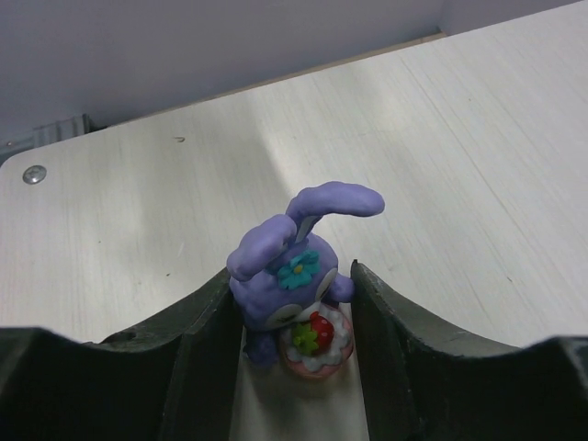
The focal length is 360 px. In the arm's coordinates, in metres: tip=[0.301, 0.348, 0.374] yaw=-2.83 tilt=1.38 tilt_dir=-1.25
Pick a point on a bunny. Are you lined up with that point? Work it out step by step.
Bunny: at (282, 266)
Where the gripper would land if lowered straight down: (297, 269)
Error right in the image ≈ -0.003 m
Error up in the image ≈ -0.016 m
Image right, in the arm's axes = (cos(yaw), sin(yaw)) = (cos(-2.83), sin(-2.83)) = (-0.952, -0.307)
Image up, in the arm's axes = (-sin(yaw), cos(yaw)) = (0.307, -0.952)
Move = error right × image right + error up × image up = -0.003 × (-0.952, -0.307) + (-0.016) × (0.307, -0.952) = (-0.002, 0.016) m
Target = tip + move = (0.301, 0.348) + (-0.002, 0.016) = (0.299, 0.364) m
Length of the move = √((-0.002)² + 0.016²) = 0.016 m
Lined up (within 0.02 m)? 0.016 < 0.02, so yes
